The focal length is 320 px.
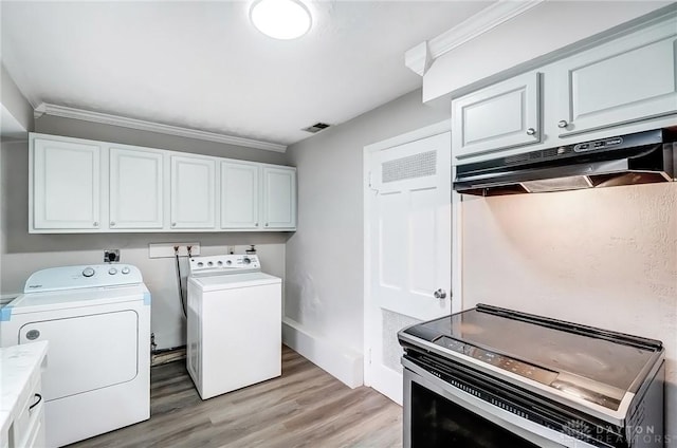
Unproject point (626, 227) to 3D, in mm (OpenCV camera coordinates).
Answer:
(1252, 16, 1390)

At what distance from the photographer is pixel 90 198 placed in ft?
8.56

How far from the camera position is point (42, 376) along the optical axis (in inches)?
79.4

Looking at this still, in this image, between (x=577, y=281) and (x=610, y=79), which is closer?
(x=610, y=79)

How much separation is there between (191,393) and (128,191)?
1.80 m

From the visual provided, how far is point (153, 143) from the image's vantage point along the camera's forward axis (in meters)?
3.19

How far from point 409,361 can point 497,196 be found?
1.06 meters

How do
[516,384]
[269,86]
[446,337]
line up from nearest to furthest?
[516,384] → [446,337] → [269,86]

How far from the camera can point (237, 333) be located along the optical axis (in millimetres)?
2703

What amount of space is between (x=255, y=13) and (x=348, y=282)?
2.19 meters

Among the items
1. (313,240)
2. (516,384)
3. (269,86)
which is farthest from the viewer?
(313,240)

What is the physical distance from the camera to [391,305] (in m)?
2.52

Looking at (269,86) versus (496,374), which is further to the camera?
(269,86)

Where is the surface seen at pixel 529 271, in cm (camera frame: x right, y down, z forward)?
(102, 25, 171)

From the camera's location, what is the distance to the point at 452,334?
59.4 inches

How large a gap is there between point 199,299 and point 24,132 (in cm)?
182

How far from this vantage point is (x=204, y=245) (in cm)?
346

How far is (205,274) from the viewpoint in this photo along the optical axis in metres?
3.11

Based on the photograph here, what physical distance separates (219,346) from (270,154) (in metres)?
2.28

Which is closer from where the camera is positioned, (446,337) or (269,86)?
(446,337)

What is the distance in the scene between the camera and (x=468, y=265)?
2002 mm

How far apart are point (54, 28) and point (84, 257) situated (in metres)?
1.96

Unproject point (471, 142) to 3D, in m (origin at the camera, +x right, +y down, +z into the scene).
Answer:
(0.66, -0.41, 1.60)
